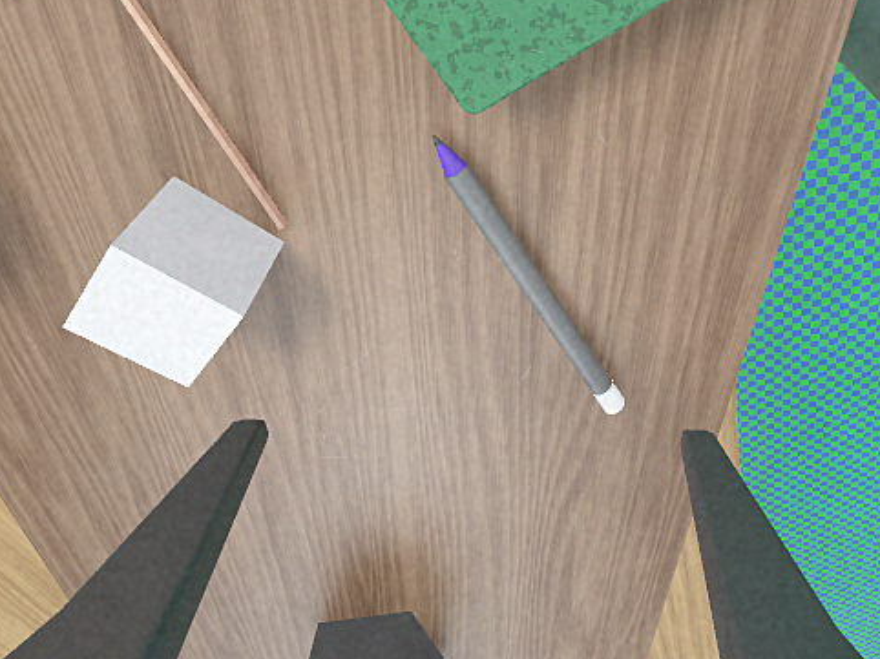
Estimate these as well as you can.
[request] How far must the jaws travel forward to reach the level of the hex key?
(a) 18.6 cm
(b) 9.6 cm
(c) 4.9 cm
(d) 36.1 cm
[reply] (b) 9.6 cm
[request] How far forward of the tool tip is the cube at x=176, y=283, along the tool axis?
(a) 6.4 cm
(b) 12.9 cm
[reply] (a) 6.4 cm
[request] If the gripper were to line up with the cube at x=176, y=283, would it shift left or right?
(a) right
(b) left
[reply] (b) left
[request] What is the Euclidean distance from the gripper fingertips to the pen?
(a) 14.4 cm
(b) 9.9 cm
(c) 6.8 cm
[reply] (b) 9.9 cm
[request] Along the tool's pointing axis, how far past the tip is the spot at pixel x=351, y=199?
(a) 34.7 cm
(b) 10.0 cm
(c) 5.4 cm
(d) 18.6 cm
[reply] (b) 10.0 cm
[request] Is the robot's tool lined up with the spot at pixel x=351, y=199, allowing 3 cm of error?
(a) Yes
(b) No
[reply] (b) No
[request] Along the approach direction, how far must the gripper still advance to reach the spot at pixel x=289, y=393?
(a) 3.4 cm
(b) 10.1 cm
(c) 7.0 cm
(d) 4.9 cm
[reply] (b) 10.1 cm
